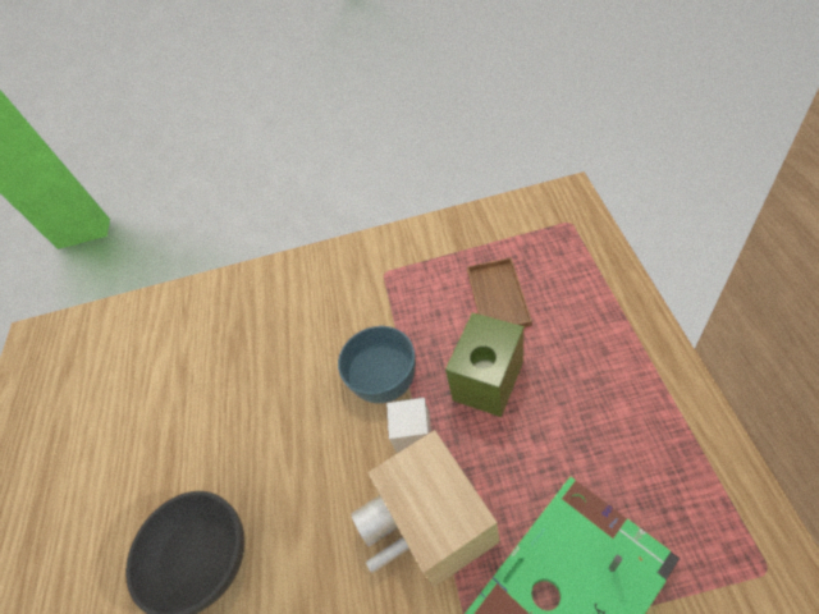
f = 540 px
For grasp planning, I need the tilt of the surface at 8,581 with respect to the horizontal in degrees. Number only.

0

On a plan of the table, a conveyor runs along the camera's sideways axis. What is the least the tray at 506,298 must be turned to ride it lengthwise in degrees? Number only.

83

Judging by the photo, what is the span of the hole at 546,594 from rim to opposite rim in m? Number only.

0.02

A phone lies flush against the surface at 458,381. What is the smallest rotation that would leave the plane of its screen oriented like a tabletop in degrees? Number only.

90

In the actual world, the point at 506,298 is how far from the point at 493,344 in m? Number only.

0.12

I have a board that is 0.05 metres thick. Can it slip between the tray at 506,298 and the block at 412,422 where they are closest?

Yes

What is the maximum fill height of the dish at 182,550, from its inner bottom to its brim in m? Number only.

0.03

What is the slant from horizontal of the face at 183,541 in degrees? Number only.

0

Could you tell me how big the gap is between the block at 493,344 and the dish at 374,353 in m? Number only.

0.04

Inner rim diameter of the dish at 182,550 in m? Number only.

0.10

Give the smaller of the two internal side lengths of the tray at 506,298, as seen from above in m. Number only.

0.05

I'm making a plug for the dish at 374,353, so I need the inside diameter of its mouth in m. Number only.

0.08

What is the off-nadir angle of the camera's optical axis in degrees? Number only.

37

